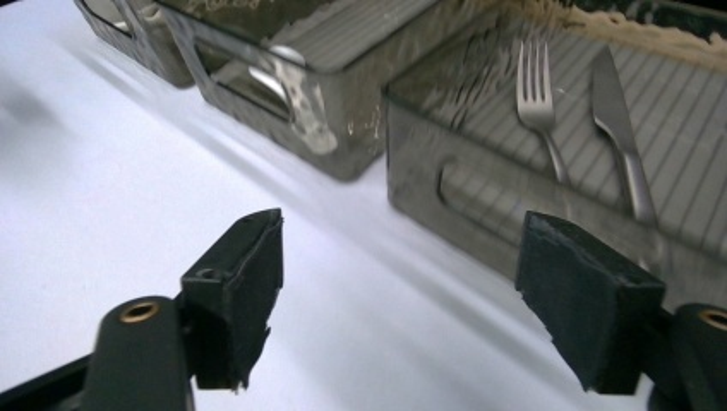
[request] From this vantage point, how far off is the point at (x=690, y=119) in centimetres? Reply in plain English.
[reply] Along the camera's viewing axis, the point at (x=690, y=119) is 23.9 cm out.
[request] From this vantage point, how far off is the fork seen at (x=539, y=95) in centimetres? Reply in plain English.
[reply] Along the camera's viewing axis, the fork seen at (x=539, y=95) is 25.7 cm out.
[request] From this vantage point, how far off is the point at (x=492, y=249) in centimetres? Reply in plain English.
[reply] Along the camera's viewing axis, the point at (x=492, y=249) is 17.1 cm out.
